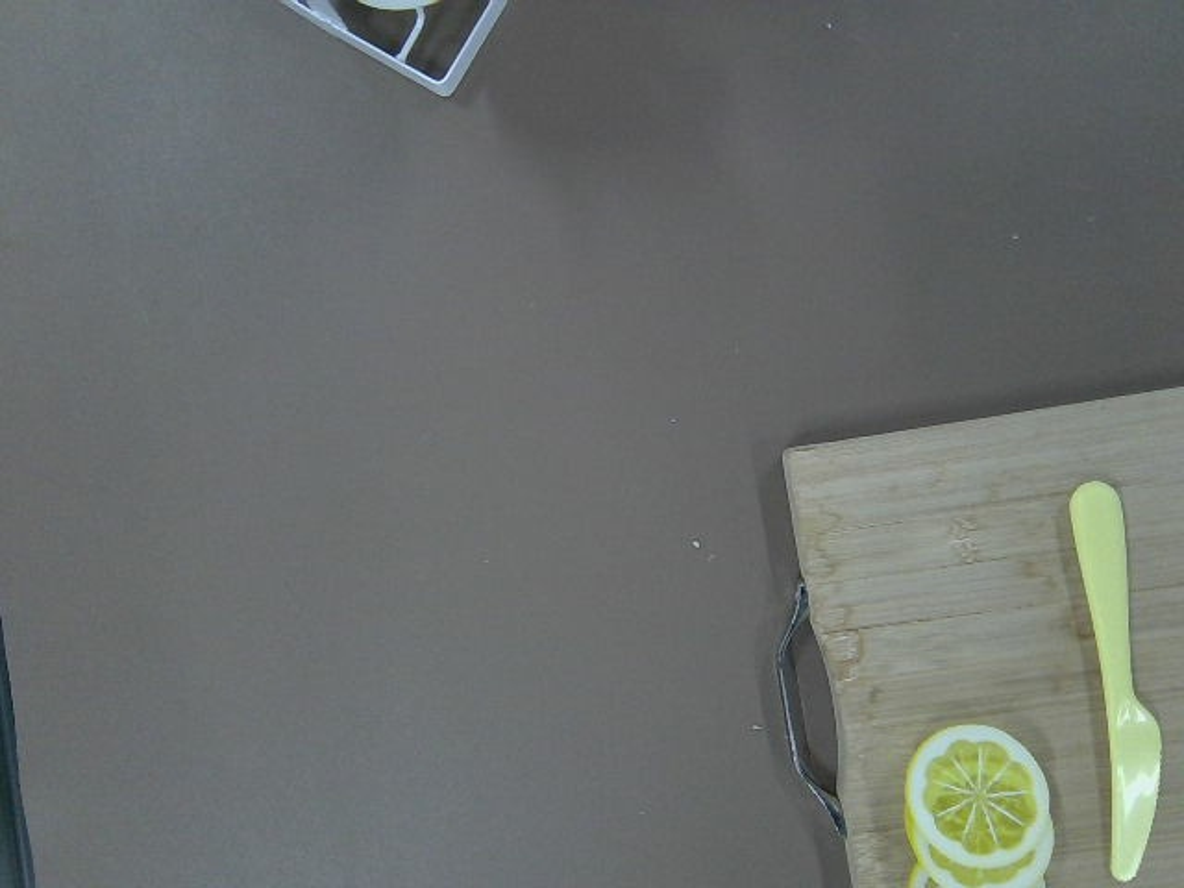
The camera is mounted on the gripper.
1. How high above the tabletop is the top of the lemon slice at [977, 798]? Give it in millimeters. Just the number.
39
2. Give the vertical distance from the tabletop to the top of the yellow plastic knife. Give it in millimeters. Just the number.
24
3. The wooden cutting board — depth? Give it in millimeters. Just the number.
383
